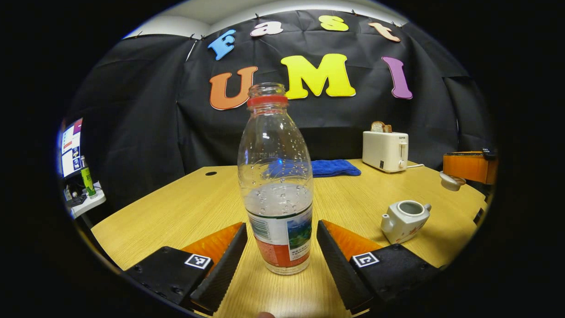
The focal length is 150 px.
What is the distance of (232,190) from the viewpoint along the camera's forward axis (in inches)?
15.22

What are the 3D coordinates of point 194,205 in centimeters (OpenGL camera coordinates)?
(-21.6, -12.5, -29.6)

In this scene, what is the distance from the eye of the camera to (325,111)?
23.61 inches

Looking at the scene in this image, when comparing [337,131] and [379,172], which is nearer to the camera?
[379,172]

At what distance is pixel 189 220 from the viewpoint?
0.228 m

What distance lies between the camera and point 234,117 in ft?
2.152

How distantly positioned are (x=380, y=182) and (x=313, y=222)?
27.0 centimetres

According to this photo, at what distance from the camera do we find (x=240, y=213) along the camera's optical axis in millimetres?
263

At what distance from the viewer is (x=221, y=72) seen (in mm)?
640

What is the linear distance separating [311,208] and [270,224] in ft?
0.117

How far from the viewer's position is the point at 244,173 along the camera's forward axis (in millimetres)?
97

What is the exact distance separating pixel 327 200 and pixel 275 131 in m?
0.263

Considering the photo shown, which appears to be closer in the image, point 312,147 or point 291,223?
point 291,223

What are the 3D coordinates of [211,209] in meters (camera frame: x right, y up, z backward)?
(-0.159, -0.125, -0.282)

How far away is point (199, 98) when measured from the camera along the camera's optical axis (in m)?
0.660

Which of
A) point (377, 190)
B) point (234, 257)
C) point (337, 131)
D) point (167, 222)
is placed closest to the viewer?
point (234, 257)

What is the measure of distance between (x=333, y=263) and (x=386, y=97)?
79.3cm

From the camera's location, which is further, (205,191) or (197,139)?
(197,139)

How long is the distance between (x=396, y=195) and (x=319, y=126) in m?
0.451

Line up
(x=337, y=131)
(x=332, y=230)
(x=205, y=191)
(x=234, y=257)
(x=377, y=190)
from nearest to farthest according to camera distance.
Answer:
1. (x=234, y=257)
2. (x=332, y=230)
3. (x=377, y=190)
4. (x=205, y=191)
5. (x=337, y=131)

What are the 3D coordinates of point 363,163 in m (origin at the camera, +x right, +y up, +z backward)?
(0.340, -0.019, -0.554)

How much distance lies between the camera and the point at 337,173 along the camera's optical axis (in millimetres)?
452

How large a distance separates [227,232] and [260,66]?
797 mm
